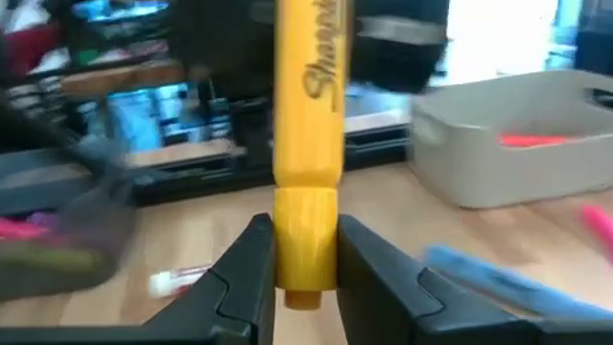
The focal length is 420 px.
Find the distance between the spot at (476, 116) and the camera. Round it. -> Estimated at 49 centimetres.
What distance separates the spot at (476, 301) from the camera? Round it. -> I'd say 7 centimetres.
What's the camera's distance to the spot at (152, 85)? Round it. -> Maybe 137 centimetres.
